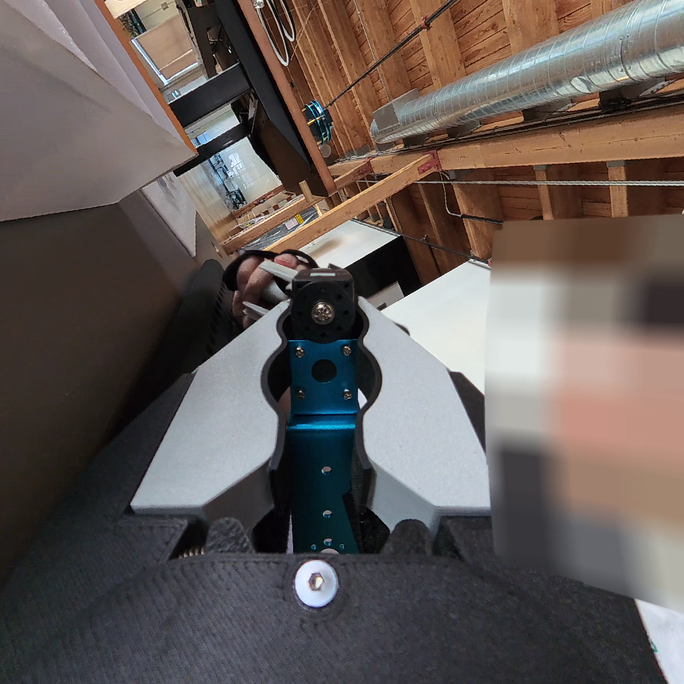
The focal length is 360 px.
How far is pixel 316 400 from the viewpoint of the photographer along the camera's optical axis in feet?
0.377

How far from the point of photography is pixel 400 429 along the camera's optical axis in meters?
0.079

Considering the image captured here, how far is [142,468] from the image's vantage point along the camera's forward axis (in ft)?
0.228

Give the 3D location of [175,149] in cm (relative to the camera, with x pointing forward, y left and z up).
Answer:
(24.5, 11.9, 13.7)

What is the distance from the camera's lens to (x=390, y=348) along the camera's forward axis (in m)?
0.104

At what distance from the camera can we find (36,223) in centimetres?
18.4

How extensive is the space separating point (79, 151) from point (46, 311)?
0.235 feet

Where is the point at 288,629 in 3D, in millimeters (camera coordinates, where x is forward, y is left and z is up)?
(46, 7, -37)

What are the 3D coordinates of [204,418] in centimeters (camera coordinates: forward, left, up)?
(8.1, 3.2, -1.7)

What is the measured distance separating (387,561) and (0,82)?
0.121 metres

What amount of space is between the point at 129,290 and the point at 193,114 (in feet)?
3.184

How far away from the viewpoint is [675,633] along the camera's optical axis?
0.289m

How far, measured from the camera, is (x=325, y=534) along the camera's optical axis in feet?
0.367

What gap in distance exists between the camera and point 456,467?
7.2cm

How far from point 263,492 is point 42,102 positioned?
0.378ft

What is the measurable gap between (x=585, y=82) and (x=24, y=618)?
284.7 centimetres

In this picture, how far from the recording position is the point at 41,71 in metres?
0.078
